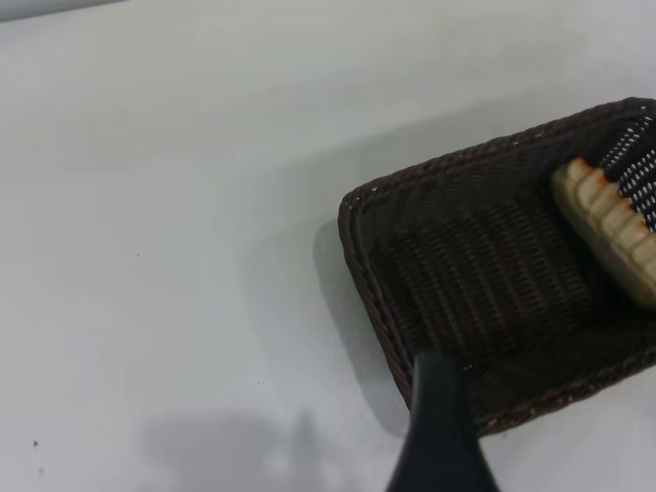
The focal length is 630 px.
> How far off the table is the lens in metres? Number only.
0.527
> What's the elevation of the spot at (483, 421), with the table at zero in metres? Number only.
0.100
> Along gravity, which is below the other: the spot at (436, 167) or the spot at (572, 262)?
spot at (572, 262)
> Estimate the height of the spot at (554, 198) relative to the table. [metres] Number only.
0.026
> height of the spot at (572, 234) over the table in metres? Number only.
0.022
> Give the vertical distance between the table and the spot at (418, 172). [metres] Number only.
0.106
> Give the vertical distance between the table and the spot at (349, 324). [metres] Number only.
0.000
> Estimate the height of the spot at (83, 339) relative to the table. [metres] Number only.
0.000
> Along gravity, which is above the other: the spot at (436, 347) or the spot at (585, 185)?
spot at (585, 185)
